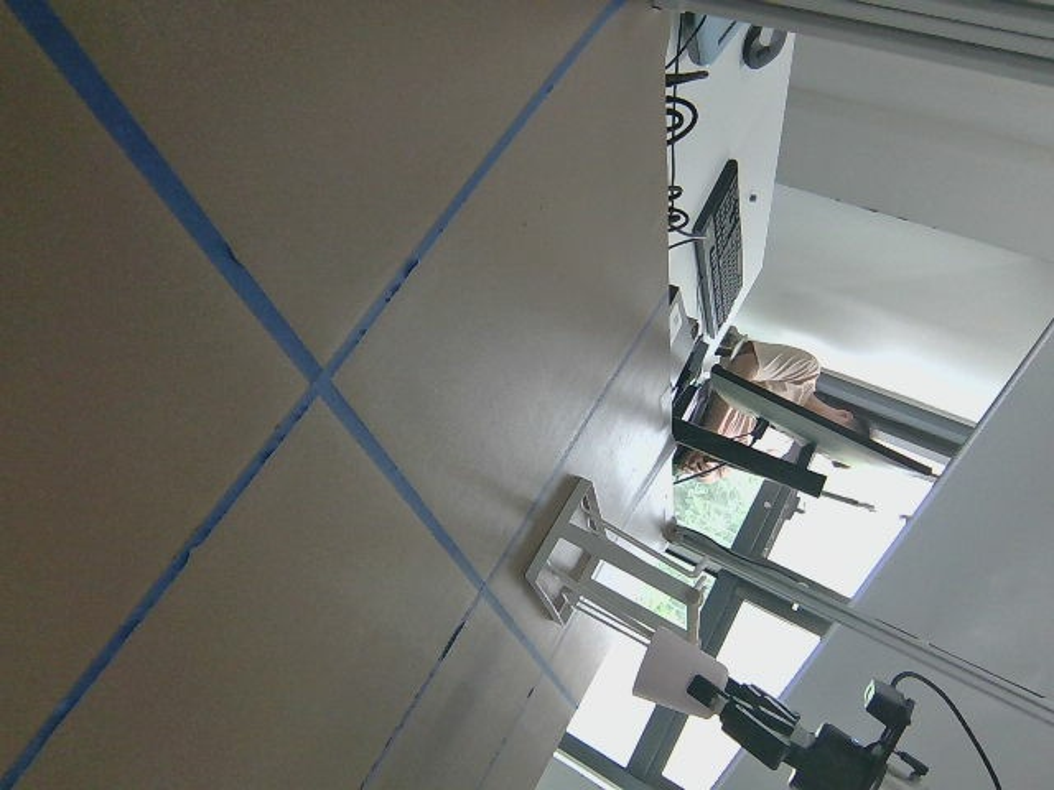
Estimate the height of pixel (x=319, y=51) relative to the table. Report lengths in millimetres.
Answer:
0
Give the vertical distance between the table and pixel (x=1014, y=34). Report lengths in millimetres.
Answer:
238
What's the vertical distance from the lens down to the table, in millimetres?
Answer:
249
